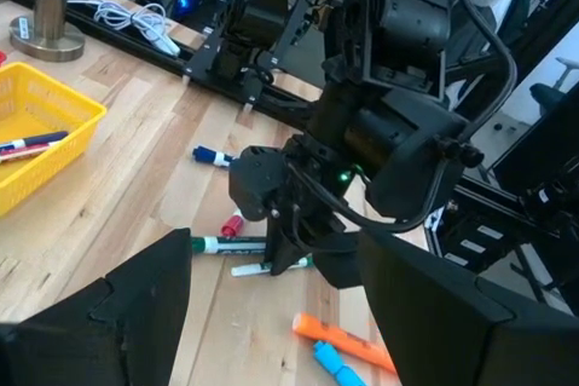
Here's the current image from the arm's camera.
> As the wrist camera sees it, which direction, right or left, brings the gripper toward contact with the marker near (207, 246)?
Left.
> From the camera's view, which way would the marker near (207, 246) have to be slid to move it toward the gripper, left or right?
Right.
